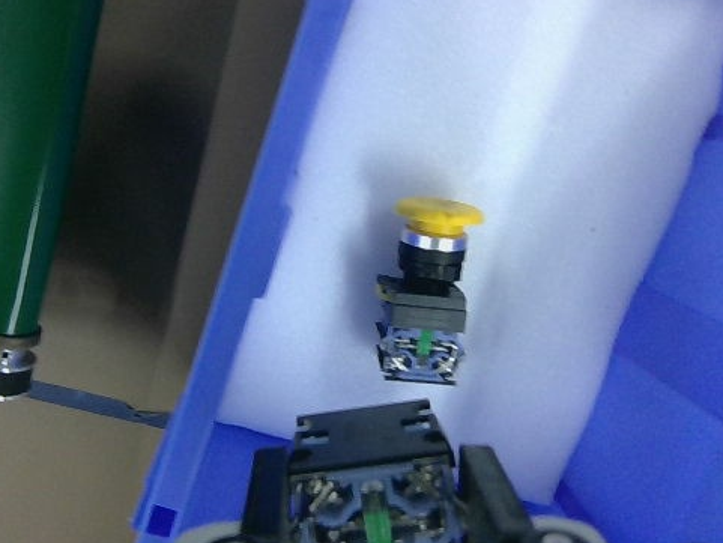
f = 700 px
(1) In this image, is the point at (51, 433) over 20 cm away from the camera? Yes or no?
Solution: yes
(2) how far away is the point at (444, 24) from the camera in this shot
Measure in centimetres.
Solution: The point at (444, 24) sits about 30.5 cm away.
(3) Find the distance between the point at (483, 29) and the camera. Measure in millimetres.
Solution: The point at (483, 29) sits about 307 mm away.
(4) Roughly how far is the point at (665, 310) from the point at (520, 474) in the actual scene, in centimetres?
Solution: Looks like 10.7 cm.
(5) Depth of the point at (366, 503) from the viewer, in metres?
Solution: About 0.148 m.
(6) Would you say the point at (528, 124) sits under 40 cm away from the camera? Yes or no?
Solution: yes
